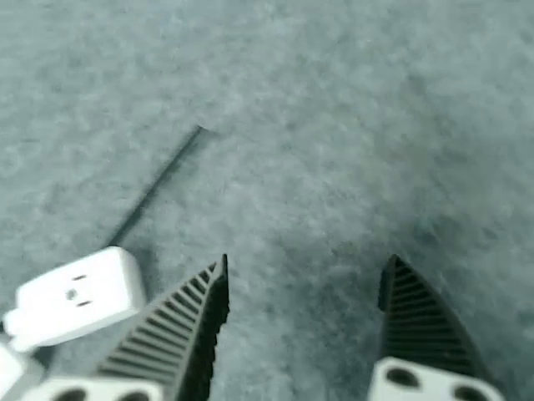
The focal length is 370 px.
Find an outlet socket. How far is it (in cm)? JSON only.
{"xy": [79, 296], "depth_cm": 16.4}
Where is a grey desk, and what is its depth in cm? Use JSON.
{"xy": [350, 125], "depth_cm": 19.3}
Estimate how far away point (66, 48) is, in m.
0.263
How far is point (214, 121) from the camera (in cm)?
21.3
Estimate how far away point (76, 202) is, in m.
0.212
